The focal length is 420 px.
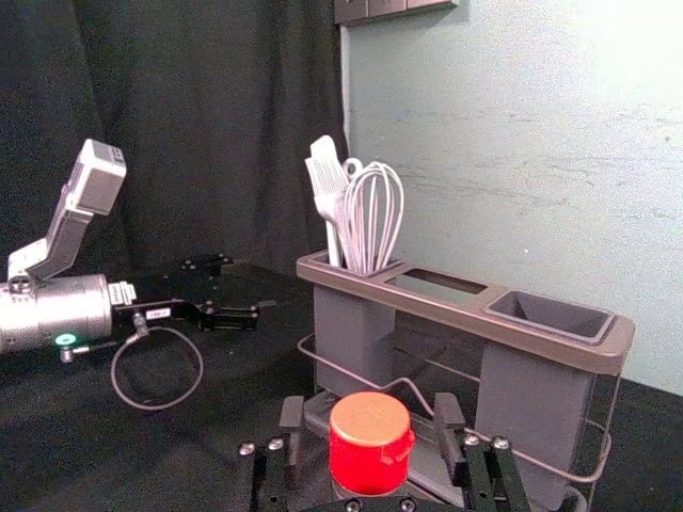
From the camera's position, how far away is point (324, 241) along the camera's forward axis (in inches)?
39.70

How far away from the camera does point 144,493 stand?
0.331 meters

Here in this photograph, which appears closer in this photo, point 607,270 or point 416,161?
point 607,270

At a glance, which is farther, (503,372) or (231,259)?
(231,259)

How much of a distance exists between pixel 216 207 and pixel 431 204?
17.95 inches

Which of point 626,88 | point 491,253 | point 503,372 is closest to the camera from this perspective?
point 503,372

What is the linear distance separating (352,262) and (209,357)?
10.53 inches

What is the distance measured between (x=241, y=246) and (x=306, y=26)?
48.8cm

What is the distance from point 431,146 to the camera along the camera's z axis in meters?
0.859

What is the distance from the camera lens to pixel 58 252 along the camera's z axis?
12.58 inches

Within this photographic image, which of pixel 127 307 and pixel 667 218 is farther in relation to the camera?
pixel 667 218

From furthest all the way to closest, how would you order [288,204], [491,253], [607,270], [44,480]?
1. [288,204]
2. [491,253]
3. [607,270]
4. [44,480]

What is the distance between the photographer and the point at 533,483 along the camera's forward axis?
10.41 inches

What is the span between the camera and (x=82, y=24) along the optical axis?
650 mm

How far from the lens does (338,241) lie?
14.09 inches

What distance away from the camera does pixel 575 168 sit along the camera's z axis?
70.7 centimetres

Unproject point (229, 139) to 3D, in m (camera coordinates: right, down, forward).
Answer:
(-0.227, -0.241, 0.859)

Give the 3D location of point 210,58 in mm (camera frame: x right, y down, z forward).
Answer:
(-246, -377, 790)

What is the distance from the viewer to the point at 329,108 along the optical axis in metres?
0.926

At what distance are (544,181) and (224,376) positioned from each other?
0.623 meters

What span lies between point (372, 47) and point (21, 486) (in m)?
0.893

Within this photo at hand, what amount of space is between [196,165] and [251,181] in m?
0.120

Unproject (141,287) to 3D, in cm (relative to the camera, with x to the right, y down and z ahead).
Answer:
(-18.9, 2.9, 39.6)
